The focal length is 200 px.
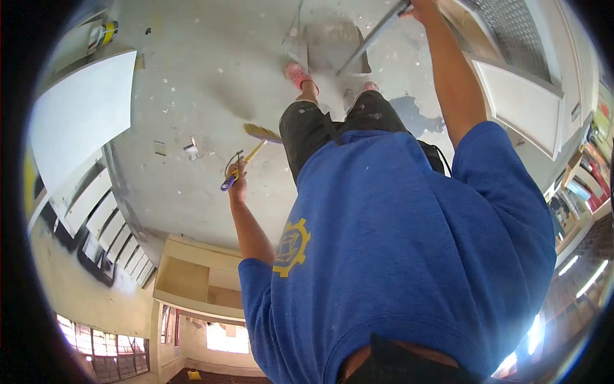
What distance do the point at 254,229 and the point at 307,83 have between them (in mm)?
883

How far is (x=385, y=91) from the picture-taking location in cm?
121.7

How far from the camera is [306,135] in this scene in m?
0.587

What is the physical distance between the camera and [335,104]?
1203 mm

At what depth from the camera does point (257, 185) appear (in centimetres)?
174.9

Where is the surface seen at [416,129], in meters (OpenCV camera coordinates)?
(0.740, -0.427, 1.444)

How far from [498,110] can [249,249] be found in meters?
1.886

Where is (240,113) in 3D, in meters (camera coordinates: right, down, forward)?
(-0.565, -0.452, 1.158)

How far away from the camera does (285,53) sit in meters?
0.947

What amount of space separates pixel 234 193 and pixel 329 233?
37.7 cm

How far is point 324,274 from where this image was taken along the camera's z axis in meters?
0.197

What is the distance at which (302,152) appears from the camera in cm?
55.9

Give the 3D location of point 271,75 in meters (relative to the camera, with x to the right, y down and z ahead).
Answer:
(-0.327, -0.642, 1.032)

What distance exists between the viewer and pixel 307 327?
0.544 ft

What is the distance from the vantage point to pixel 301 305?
0.620ft

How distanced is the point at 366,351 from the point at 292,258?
16.3 centimetres
